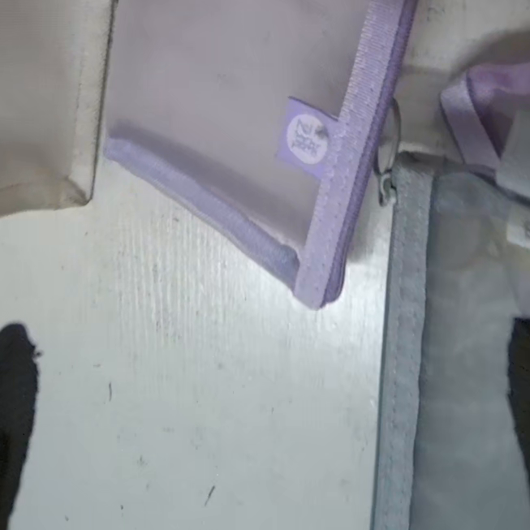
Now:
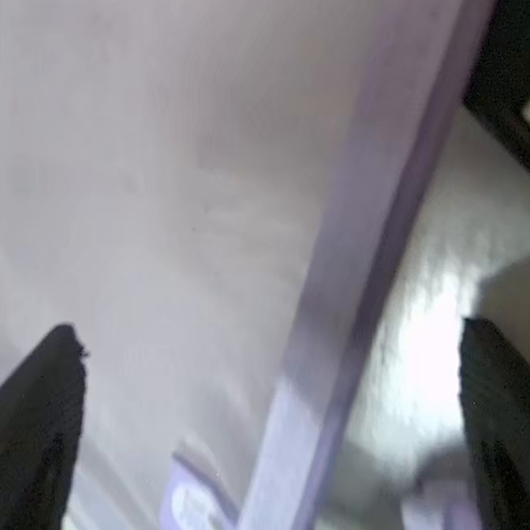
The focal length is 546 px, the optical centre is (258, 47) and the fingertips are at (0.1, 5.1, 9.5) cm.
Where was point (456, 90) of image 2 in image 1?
out of view
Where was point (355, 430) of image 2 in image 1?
[412, 56]
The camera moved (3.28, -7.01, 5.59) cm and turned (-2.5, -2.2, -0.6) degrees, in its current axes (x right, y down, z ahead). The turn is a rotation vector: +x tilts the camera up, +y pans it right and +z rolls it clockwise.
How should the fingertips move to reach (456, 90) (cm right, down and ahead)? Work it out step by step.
Match in image 1: out of view, so can't triangulate
Depth by eye ≈ 8.5 cm
Right of the camera = (x − centre x) × depth / focal length = (456 − 258) × 8.5 / 546 = 3.1 cm
Down from the camera = (y − centre y) × depth / focal length = (90 − 47) × 8.5 / 546 = 0.7 cm
Offset = (right, down, depth) − fingertips = (3.1, 0.7, 8.5) − (0.1, 5.1, 9.5) = (3.0, -4.4, -1.0) cm
Would the fingertips close on that exact spot? no
